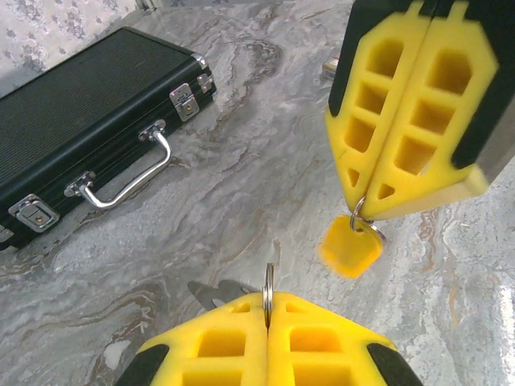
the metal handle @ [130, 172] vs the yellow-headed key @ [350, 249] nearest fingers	the yellow-headed key
